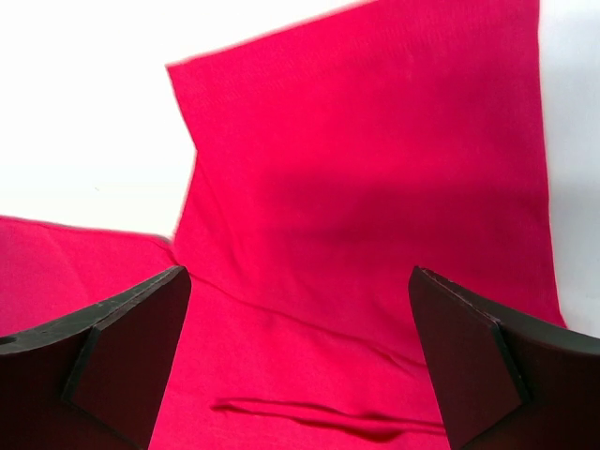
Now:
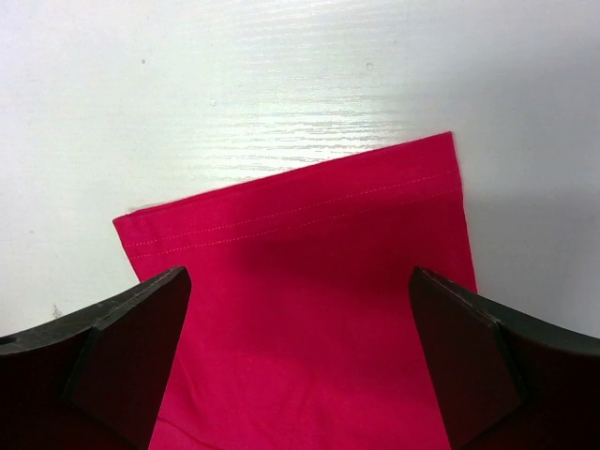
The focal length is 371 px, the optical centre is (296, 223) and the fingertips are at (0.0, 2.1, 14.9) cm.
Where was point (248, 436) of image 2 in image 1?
[291, 291]
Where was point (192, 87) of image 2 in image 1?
out of view
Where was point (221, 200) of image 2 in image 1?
[278, 42]
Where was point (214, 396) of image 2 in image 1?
[257, 251]
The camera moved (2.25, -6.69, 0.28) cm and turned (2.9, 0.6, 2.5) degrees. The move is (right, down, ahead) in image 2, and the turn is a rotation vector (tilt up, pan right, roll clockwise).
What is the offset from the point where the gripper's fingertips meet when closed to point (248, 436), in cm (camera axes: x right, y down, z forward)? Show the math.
In image 1: (291, 291)
Lens distortion: small
Without the rotation = (291, 291) rotated by (-2.9, -0.6, -2.5) degrees = (290, 311)
Shift in y = 311 − 436 = -125 px
Pixels from centre = 311 − 223 = 88 px
Depth = (focal length × move down − pixels from centre × move ahead) ÷ shift = (371 × (-6.69) − 88 × 0.28) ÷ (-125) = (-2481.99 − 24.64) ÷ (-125) = -2506.63 ÷ (-125) = 20.1 cm
Right of the camera = (x − centre x) × depth ÷ focal length = (248 − 296) × 20.1 ÷ 371 = -2.6 cm
Down from the camera = (y − centre y) × depth ÷ focal length = (436 − 223) × 20.1 ÷ 371 = 11.5 cm
Offset = (right, down, depth) − fingertips = (-2.6, 11.5, 20.1) − (0.0, 2.1, 14.9) = (-2.6, 9.4, 5.2) cm
Would closing now pinch that exact spot? no
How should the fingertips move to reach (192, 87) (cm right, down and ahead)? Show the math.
In image 1: out of view, so can't triangulate
Estimated depth ≈ 17.2 cm
Right of the camera = (x − centre x) × depth ÷ focal length = (192 − 296) × 17.2 ÷ 371 = -4.8 cm
Down from the camera = (y − centre y) × depth ÷ focal length = (87 − 223) × 17.2 ÷ 371 = -6.3 cm
Offset = (right, down, depth) − fingertips = (-4.8, -6.3, 17.2) − (0.0, 2.1, 14.9) = (-4.8, -8.4, 2.3) cm
Would closing now pinch that exact spot? no
